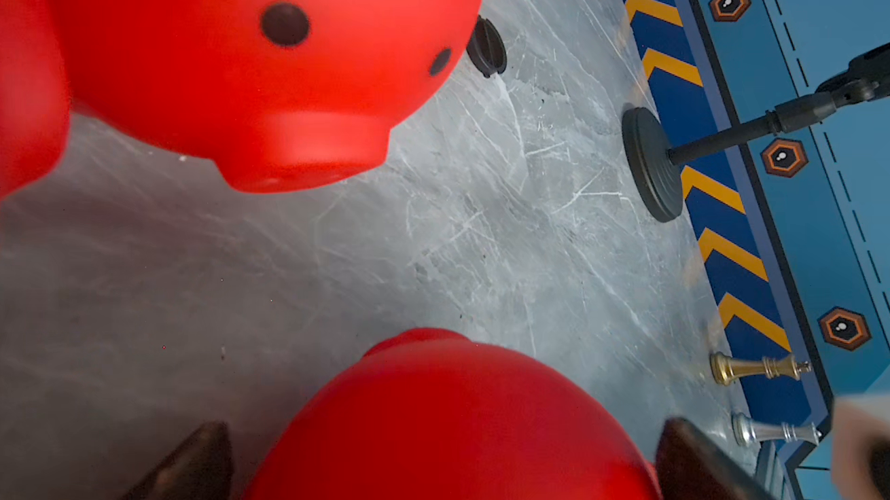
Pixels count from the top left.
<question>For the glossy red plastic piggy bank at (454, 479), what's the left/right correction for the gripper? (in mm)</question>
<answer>1 to the right</answer>
